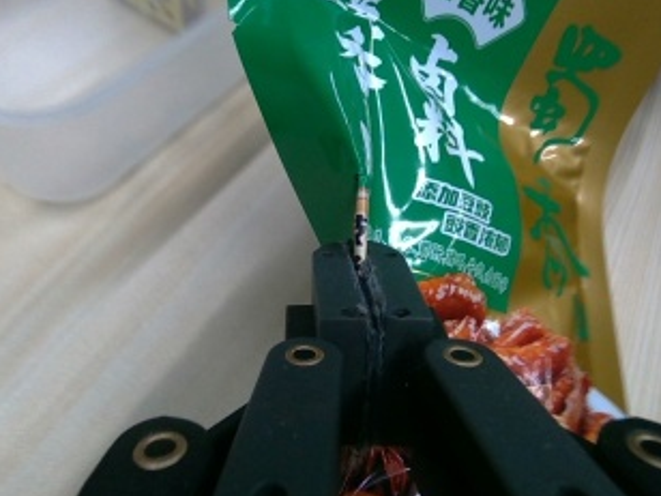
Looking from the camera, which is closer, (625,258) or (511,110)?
(511,110)

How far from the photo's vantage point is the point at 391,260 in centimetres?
10.1

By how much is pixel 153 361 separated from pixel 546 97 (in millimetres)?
160

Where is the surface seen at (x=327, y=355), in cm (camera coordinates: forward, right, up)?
(7.0, -0.1, -1.6)

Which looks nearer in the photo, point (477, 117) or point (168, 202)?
point (477, 117)

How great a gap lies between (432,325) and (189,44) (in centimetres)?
12.4

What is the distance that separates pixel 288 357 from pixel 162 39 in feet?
0.665

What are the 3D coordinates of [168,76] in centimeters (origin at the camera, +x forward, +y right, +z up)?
(15.3, -5.4, 5.7)

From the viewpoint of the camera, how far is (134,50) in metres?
0.211

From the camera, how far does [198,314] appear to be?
0.510 feet

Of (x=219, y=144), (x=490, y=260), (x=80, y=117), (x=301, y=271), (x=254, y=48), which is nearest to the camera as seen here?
(x=254, y=48)

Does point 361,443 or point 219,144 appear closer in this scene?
point 361,443

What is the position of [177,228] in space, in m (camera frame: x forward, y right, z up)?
(0.170, -0.057, 0.007)

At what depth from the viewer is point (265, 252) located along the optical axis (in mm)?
173

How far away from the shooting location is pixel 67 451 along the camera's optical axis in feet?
0.417

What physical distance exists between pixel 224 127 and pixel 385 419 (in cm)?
15.5

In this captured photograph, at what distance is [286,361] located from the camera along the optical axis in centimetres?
6.8

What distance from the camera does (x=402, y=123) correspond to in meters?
0.131

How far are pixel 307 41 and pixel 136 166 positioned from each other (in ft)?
0.333

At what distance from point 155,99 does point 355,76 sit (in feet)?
0.251

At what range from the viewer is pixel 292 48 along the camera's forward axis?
104 millimetres

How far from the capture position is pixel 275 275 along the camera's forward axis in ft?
0.555

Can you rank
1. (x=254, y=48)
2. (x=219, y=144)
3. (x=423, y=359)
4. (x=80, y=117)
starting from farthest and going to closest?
(x=219, y=144) > (x=80, y=117) > (x=254, y=48) > (x=423, y=359)
